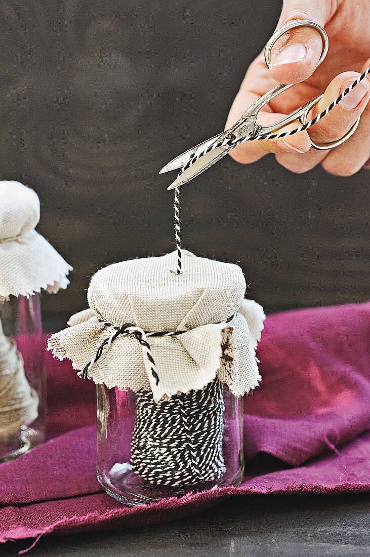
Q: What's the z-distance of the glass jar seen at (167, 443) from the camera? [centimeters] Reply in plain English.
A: Along the camera's viewing axis, the glass jar seen at (167, 443) is 42.4 cm out.
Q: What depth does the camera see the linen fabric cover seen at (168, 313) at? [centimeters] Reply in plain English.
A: Measured from the camera, the linen fabric cover seen at (168, 313) is 40.4 cm away.
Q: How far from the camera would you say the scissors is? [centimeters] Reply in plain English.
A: The estimated depth of the scissors from the camera is 44.8 cm.
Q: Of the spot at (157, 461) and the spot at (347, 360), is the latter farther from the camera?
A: Yes
